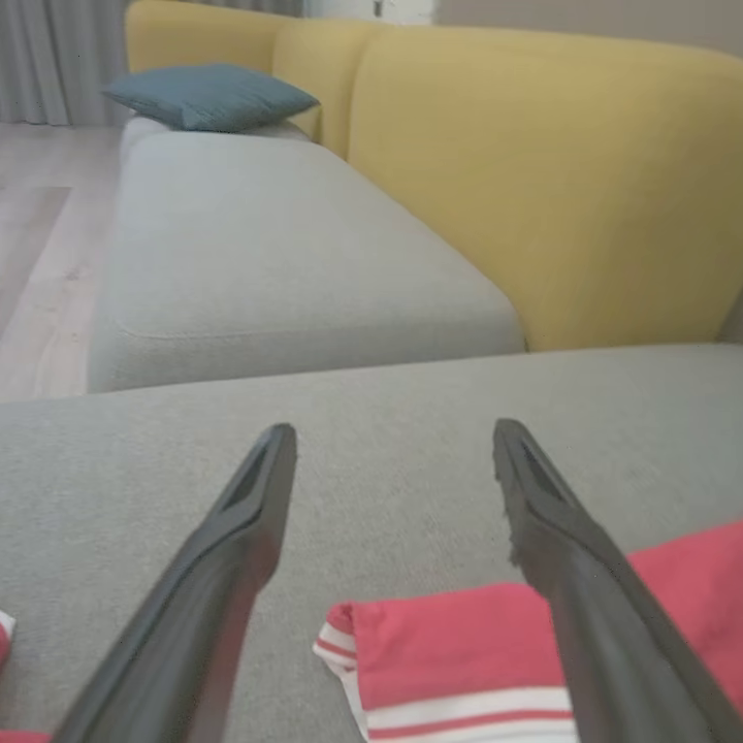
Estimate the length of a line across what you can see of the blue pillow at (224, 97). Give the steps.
Physical span ≈ 66.2 cm
Opposite edges: (103, 92), (319, 102)
Span in pixels = √((319 - 103)² + (102 - 92)²) = 216 px
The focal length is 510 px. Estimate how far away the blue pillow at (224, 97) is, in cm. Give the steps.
Depth = focal length × physical span / span in pixels = 510 × 66.2 / 216 = 156.3 cm
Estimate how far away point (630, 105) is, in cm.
59.4
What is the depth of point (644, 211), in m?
0.609
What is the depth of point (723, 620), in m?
0.250
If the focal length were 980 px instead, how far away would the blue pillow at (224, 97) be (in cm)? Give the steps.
Depth = focal length × physical span / span in pixels = 980 × 66.2 / 216 = 300.4 cm
